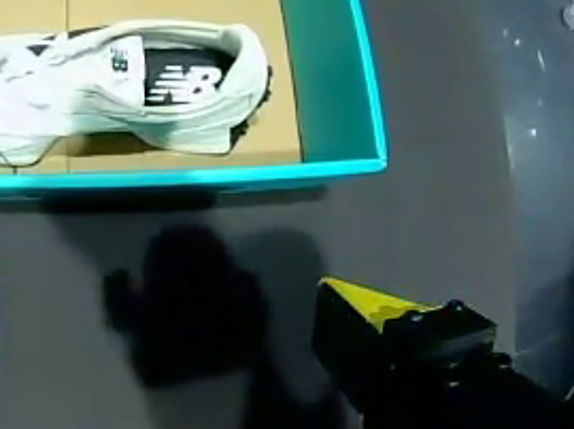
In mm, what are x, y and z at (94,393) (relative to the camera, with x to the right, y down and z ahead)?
(-158, 169, 358)

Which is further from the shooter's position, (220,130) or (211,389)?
(211,389)

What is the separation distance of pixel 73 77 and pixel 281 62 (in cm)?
21.1

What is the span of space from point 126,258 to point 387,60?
0.327 meters

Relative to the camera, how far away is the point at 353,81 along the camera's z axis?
0.304m

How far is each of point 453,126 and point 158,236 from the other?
33.5 cm

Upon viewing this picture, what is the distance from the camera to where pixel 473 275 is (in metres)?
0.482

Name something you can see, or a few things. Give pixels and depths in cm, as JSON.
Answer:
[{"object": "white shoe", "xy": [90, 86], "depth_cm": 25.8}]

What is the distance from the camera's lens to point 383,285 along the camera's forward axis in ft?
1.459

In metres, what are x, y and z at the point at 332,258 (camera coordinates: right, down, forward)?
(0.044, 0.041, 0.427)

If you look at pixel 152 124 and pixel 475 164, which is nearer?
pixel 152 124

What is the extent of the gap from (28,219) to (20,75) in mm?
138

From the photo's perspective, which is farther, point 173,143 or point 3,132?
point 173,143

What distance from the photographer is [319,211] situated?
42.4 cm

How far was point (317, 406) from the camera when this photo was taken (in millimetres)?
422

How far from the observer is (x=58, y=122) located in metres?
0.269

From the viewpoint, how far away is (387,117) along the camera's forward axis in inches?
17.77

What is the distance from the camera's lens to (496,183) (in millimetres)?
498
